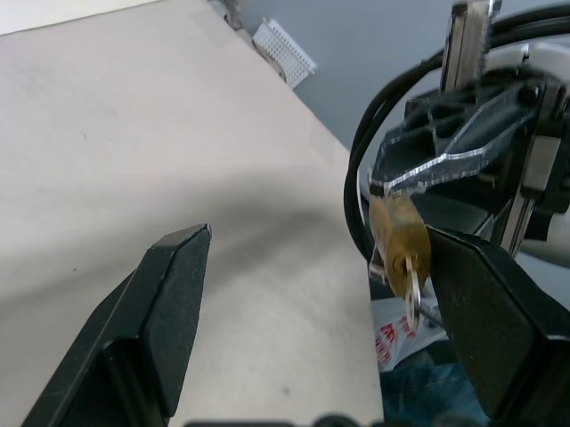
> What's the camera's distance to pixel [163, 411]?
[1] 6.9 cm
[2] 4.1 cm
1
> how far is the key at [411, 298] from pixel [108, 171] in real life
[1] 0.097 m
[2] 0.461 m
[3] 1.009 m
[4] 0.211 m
4
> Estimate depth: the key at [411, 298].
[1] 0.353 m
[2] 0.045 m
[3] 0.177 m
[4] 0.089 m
4
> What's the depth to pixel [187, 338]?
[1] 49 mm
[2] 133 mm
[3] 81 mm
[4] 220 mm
3
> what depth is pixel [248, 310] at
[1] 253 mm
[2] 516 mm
1
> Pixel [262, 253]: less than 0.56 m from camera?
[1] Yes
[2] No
1
